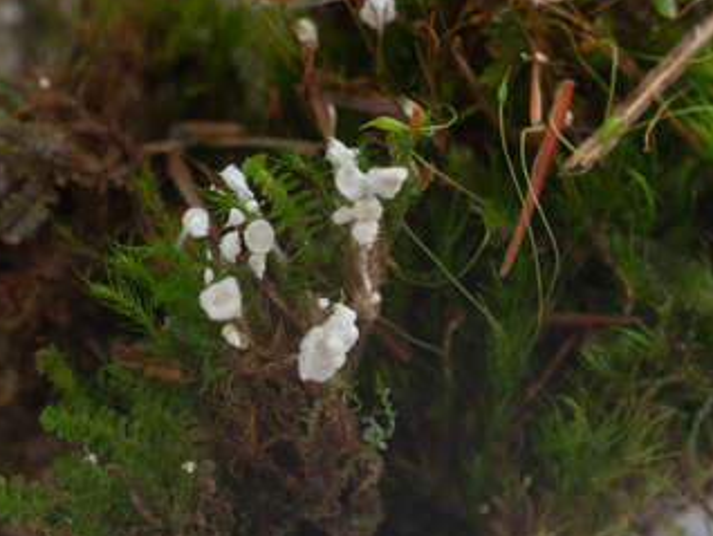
How long is the brown twig at (539, 171), as best you can tell? Measure in m.

0.019 meters.

Report the depth value at the brown twig at (539, 171). Measure in m.

0.133 meters.

